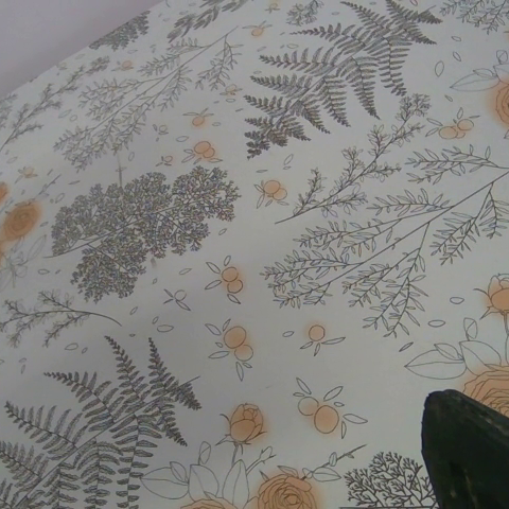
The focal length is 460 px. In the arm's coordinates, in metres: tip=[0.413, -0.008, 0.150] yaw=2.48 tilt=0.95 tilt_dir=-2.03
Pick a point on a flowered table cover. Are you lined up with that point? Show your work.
Flowered table cover: at (267, 228)
Where the gripper would land if lowered straight down: (288, 461)
Offset right in the image ≈ 0.000 m
Offset up in the image ≈ 0.125 m
Image right, in the arm's axes = (cos(yaw), sin(yaw)) = (cos(2.48), sin(2.48)) = (-0.789, 0.614)
Image up, in the arm's axes = (-sin(yaw), cos(yaw)) = (-0.614, -0.789)
Move = offset right × image right + offset up × image up = 0.000 × (-0.789, 0.614) + 0.125 × (-0.614, -0.789) = (-0.077, -0.099) m
Goal = tip + move = (0.413, -0.008) + (-0.077, -0.099) = (0.336, -0.107) m
Length of the move = √((-0.077)² + (-0.099)²) = 0.125 m
Lined up (within 0.02 m)? 0.125 ≥ 0.02, so no
